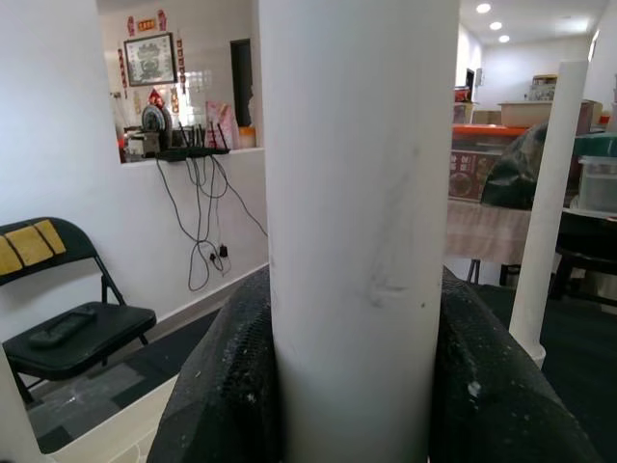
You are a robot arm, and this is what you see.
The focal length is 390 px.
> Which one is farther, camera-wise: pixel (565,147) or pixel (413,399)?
My answer is pixel (565,147).
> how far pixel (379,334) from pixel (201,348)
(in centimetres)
About 3.0 cm.
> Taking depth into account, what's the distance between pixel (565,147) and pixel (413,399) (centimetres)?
roughly 41.6 cm
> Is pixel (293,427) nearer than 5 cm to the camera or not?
No
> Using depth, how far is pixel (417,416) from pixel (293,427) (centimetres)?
Looks like 2.1 cm.
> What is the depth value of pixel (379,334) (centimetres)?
About 6.0 cm from the camera.
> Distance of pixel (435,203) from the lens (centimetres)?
About 6.1 cm.
